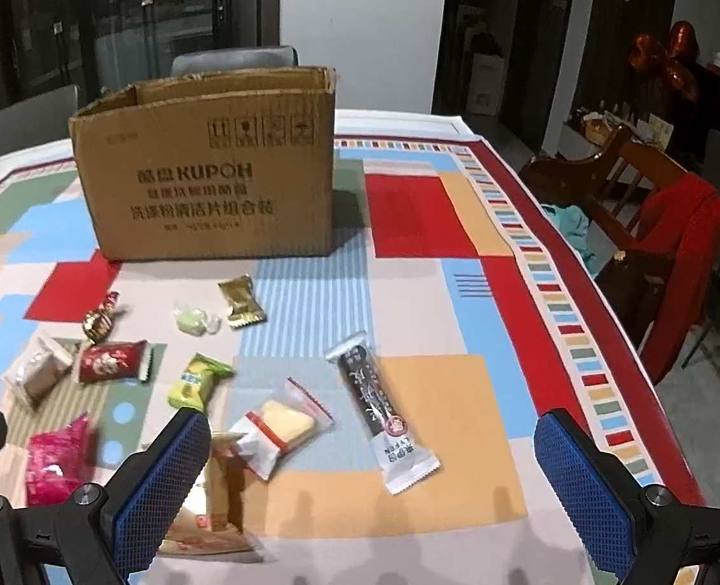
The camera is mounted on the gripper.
Measured from the camera, the closer of the open brown cardboard box located at (214, 172) and the long black-and-white wrapped bar located at (382, 412) is the long black-and-white wrapped bar.
From where the picture was taken, the spot at (327, 575) is about 164 millimeters away.
The distance of the open brown cardboard box located at (214, 172) from the long black-and-white wrapped bar located at (382, 412) is about 220 millimeters.
Measured from the camera, the spot at (86, 425) is 199 millimeters away.
